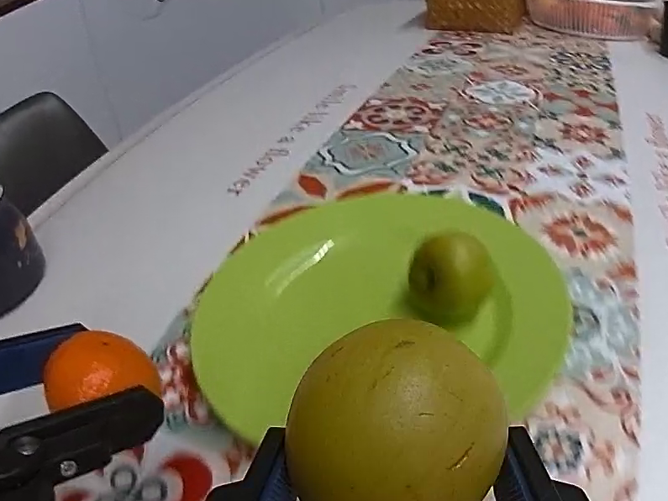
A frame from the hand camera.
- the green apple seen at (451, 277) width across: 4.8 cm.
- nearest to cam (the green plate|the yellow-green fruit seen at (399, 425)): The yellow-green fruit.
